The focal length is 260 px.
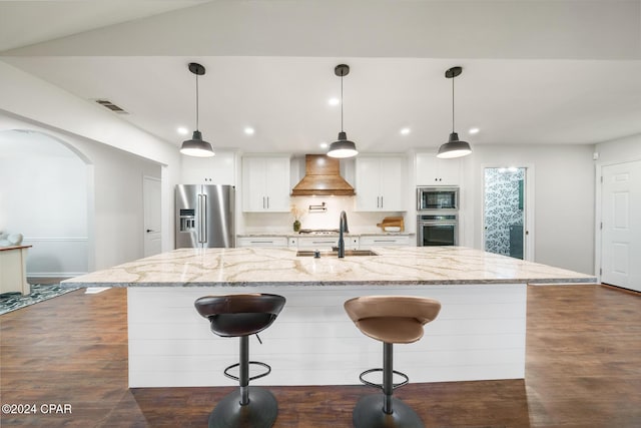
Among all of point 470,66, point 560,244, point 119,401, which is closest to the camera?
point 119,401

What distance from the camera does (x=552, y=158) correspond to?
4445 millimetres

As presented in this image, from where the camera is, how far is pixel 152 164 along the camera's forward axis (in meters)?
5.48

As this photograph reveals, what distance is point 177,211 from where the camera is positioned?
420cm

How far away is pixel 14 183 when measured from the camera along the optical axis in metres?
4.93

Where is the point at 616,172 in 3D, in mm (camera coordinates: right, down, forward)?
(4747, -659, 4168)

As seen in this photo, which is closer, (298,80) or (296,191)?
(298,80)

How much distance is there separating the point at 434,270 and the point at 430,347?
662 mm

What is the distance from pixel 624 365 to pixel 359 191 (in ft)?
11.6

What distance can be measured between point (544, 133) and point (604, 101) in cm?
107

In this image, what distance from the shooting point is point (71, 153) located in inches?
191

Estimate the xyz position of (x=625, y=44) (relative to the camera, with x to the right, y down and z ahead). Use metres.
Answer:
(2.31, -1.28, 1.97)

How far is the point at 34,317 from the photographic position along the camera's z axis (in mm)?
3064

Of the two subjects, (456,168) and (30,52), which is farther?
(456,168)

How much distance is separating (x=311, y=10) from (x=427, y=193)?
10.7 ft

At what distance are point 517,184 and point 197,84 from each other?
686 centimetres

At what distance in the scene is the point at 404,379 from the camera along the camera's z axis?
1903 mm

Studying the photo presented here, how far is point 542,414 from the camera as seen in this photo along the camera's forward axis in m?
1.63

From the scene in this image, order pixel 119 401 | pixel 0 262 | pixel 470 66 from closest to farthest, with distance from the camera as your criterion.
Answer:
pixel 119 401, pixel 470 66, pixel 0 262

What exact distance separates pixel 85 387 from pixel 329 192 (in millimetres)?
3680

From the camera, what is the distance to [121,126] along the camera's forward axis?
10.5ft

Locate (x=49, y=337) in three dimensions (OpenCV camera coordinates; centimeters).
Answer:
(-270, 123, 259)

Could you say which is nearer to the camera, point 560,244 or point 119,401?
point 119,401
